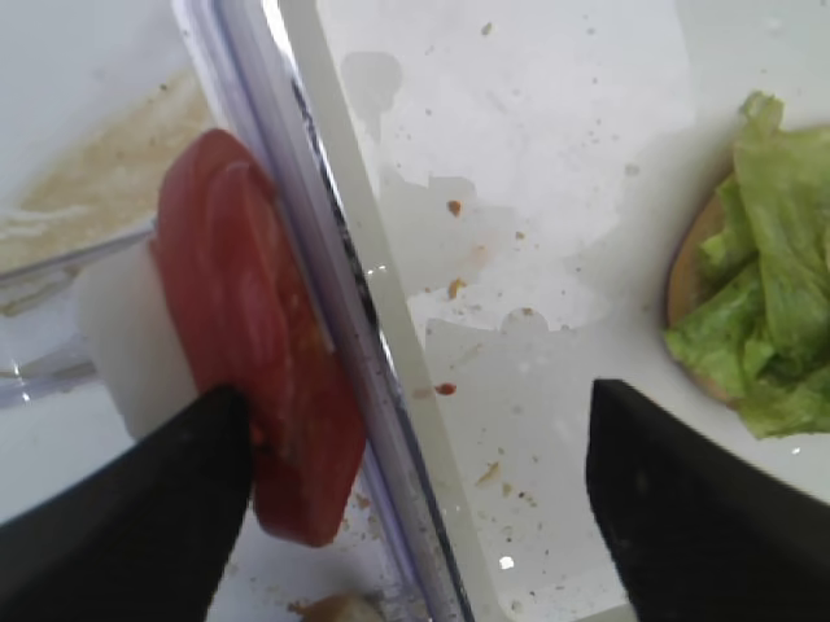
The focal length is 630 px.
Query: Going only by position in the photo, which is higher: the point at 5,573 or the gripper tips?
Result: the gripper tips
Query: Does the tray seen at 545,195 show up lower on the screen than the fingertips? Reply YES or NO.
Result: NO
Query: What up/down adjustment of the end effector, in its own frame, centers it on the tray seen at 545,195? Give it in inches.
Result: up 1.1 inches
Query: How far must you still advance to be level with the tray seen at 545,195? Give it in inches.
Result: 2.7 inches
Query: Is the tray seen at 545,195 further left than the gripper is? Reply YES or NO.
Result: NO
